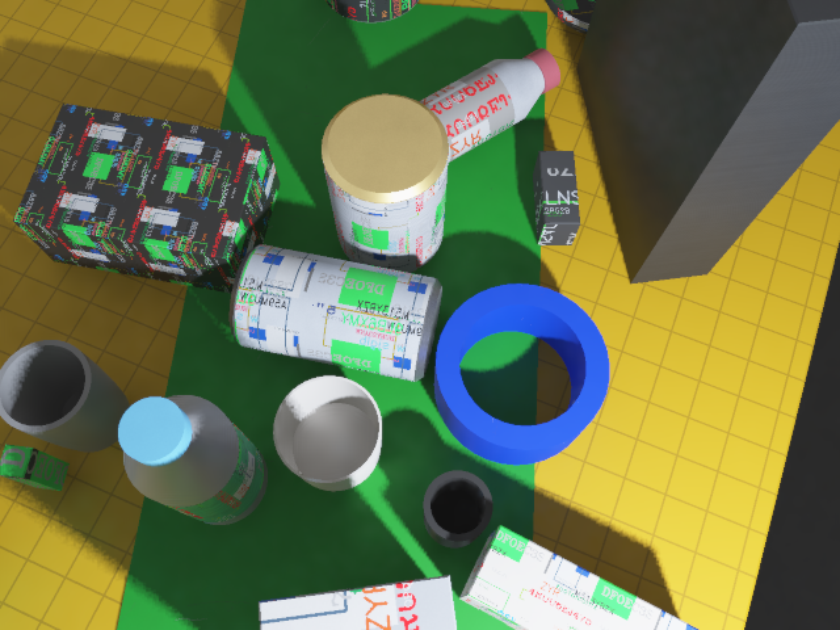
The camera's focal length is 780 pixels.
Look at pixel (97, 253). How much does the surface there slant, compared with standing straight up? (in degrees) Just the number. 0
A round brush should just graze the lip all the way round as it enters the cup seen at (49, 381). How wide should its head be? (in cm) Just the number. 4.7
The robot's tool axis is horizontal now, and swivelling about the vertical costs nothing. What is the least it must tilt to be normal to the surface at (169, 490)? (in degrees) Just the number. 28
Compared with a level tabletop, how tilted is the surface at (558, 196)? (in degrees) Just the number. 0
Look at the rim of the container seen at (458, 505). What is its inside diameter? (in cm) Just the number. 3.1
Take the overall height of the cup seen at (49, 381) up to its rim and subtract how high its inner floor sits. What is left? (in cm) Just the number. 7.1
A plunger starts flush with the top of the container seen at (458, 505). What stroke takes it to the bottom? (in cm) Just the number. 4.4
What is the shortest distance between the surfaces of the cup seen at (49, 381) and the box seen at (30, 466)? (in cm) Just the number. 0.6
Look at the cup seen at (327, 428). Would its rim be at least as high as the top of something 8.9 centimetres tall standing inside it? No.
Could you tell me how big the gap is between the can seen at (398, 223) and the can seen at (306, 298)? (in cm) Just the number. 1.0
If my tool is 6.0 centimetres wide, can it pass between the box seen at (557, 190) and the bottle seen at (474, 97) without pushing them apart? No.
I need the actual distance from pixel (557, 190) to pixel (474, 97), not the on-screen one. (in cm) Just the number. 8.6
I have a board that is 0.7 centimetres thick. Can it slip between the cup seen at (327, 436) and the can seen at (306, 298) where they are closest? Yes.
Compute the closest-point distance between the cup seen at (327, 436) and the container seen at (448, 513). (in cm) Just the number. 3.6
